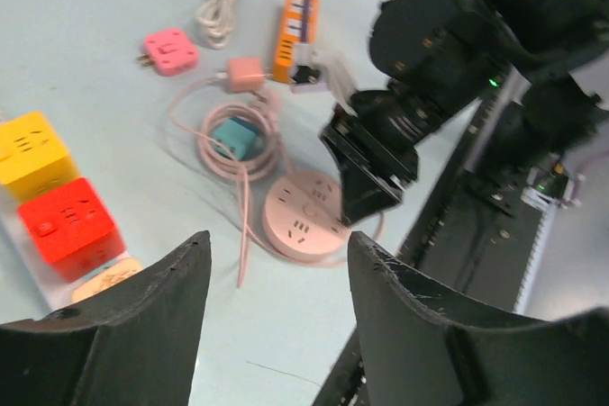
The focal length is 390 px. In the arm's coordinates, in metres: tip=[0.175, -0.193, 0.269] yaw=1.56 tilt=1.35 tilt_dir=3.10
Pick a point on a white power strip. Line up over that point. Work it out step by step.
White power strip: at (56, 289)
Going straight down, the gripper lands at: (236, 333)
Gap right in the picture ≈ -0.165 m
Gap up in the picture ≈ 0.029 m
Picture right, in the arm's axes = (cos(yaw), sin(yaw)) = (cos(1.56), sin(1.56)) = (0.011, 1.000)
Picture up, in the arm's axes = (-sin(yaw), cos(yaw)) = (-1.000, 0.011)
Move = gap right × picture right + gap up × picture up = -0.165 × (0.011, 1.000) + 0.029 × (-1.000, 0.011) = (-0.031, -0.165) m
Target = tip + move = (0.175, -0.193) + (-0.031, -0.165) = (0.144, -0.358) m
Distance to move = √((-0.031)² + (-0.165)²) = 0.168 m
Lined up to begin with (within 0.02 m)? 0.168 ≥ 0.02, so no
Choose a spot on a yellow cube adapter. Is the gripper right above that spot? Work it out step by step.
Yellow cube adapter: at (23, 153)
Going straight down, the gripper lands at: (236, 333)
Gap right in the picture ≈ -0.196 m
Gap up in the picture ≈ 0.131 m
Picture right, in the arm's axes = (cos(yaw), sin(yaw)) = (cos(1.56), sin(1.56)) = (0.011, 1.000)
Picture up, in the arm's axes = (-sin(yaw), cos(yaw)) = (-1.000, 0.011)
Move = gap right × picture right + gap up × picture up = -0.196 × (0.011, 1.000) + 0.131 × (-1.000, 0.011) = (-0.133, -0.195) m
Target = tip + move = (0.175, -0.193) + (-0.133, -0.195) = (0.042, -0.388) m
Distance to move = √((-0.133)² + (-0.195)²) = 0.236 m
Lined up (within 0.02 m)? 0.236 ≥ 0.02, so no
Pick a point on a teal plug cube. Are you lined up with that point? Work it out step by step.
Teal plug cube: at (236, 135)
Going straight down, the gripper lands at: (236, 333)
Gap right in the picture ≈ -0.014 m
Gap up in the picture ≈ 0.213 m
Picture right, in the arm's axes = (cos(yaw), sin(yaw)) = (cos(1.56), sin(1.56)) = (0.011, 1.000)
Picture up, in the arm's axes = (-sin(yaw), cos(yaw)) = (-1.000, 0.011)
Move = gap right × picture right + gap up × picture up = -0.014 × (0.011, 1.000) + 0.213 × (-1.000, 0.011) = (-0.213, -0.012) m
Target = tip + move = (0.175, -0.193) + (-0.213, -0.012) = (-0.038, -0.205) m
Distance to move = √((-0.213)² + (-0.012)²) = 0.213 m
Lined up (within 0.02 m)? 0.213 ≥ 0.02, so no
